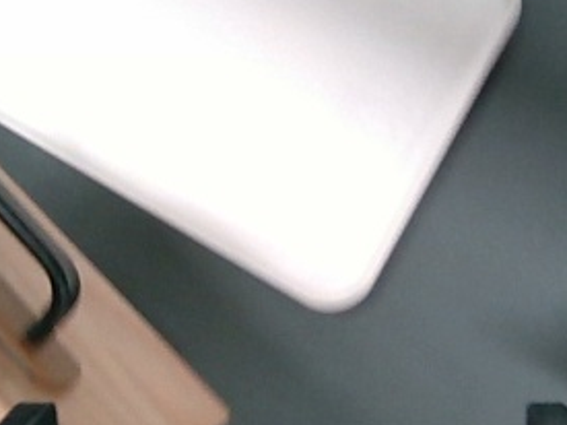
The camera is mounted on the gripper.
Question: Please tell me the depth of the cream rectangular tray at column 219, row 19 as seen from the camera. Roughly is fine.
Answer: 57 cm

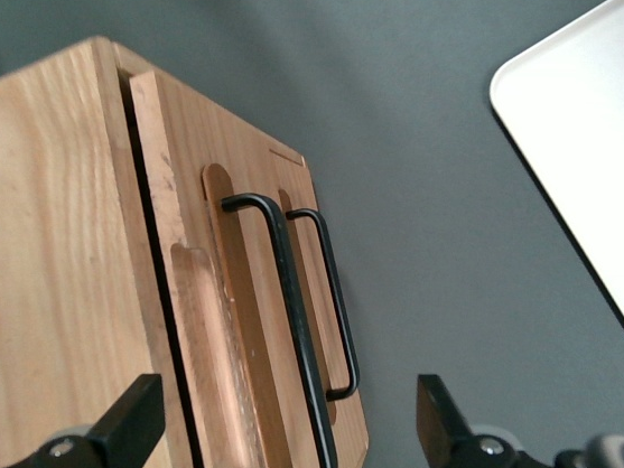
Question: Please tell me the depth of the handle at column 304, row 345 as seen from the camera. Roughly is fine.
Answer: 24 cm

